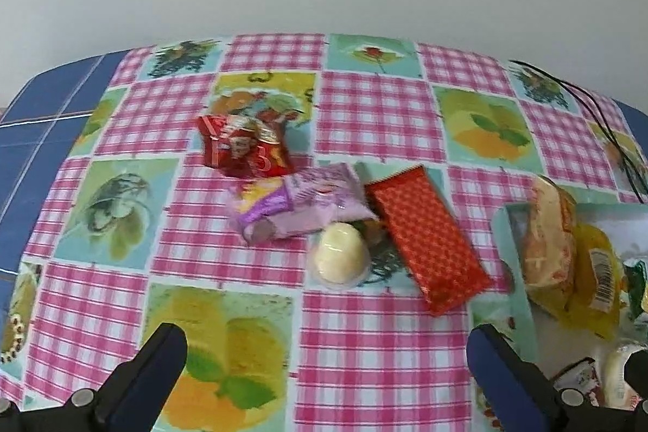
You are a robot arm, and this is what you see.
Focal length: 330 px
Turning the picture a quarter turn clockwise, is the red foil bar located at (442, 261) then below or above the purple packet located at (315, 197)?
Below.
Which direction, left or right, in the image should the purple packet located at (315, 197) be carried to place it onto the red foil bar?
Right.
